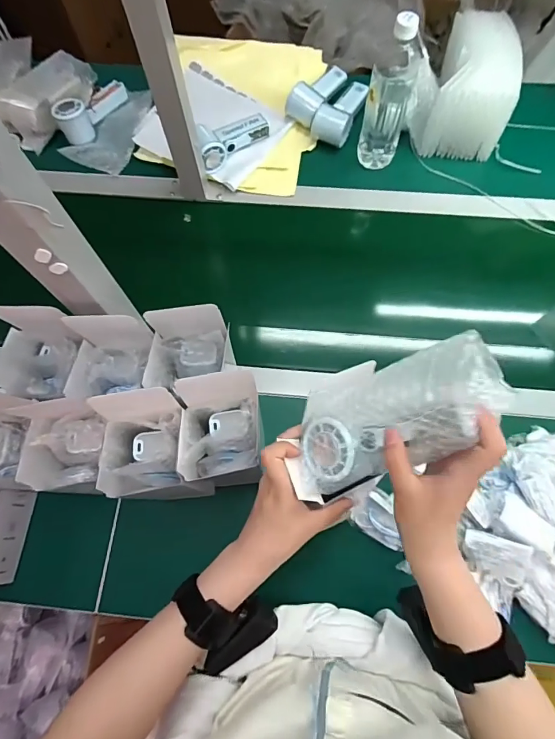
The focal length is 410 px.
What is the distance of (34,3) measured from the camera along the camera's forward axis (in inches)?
47.60

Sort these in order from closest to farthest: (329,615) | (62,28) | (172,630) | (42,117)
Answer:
(172,630)
(329,615)
(42,117)
(62,28)

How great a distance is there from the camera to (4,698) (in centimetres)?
77.6

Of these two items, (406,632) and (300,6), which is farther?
(300,6)

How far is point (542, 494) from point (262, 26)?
1710 mm

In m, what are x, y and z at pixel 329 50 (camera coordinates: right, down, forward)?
(0.169, -1.040, 1.322)

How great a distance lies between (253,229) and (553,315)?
2.204 feet

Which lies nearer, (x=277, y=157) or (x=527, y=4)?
(x=277, y=157)

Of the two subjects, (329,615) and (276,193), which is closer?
(329,615)

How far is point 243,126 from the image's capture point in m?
0.718

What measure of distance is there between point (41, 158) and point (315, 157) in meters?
0.505

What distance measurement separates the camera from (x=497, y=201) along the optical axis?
0.698m

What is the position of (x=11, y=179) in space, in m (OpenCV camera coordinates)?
(-0.165, -0.118, 0.252)

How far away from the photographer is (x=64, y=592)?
50.8 cm

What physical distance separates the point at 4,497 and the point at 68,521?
0.274ft

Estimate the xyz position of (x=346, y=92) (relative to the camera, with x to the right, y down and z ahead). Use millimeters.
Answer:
(128, -515, 755)

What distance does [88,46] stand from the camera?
134.2cm

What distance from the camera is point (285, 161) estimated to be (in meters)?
0.729

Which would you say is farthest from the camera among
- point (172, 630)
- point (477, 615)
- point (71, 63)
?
point (71, 63)

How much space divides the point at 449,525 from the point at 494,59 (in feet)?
2.331

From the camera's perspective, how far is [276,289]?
3.677 ft

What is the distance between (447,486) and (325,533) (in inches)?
10.66

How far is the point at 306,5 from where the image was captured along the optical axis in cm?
128.2
